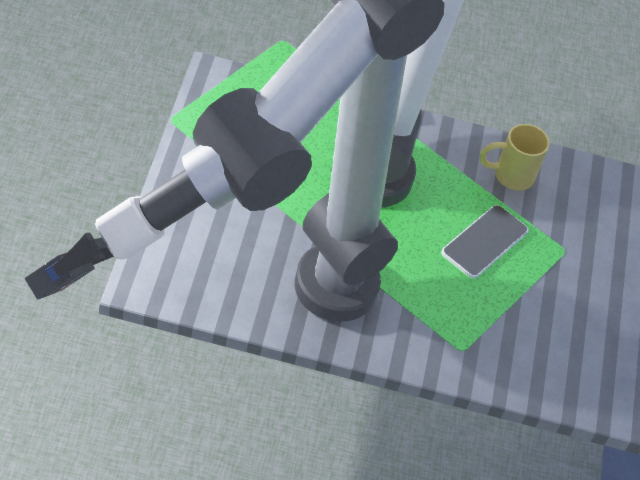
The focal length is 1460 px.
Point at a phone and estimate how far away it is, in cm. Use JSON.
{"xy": [484, 241], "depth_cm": 223.2}
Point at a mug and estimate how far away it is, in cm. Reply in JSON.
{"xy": [518, 156], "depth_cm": 226.0}
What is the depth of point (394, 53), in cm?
164.8
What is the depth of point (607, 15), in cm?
358.3
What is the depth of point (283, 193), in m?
1.639
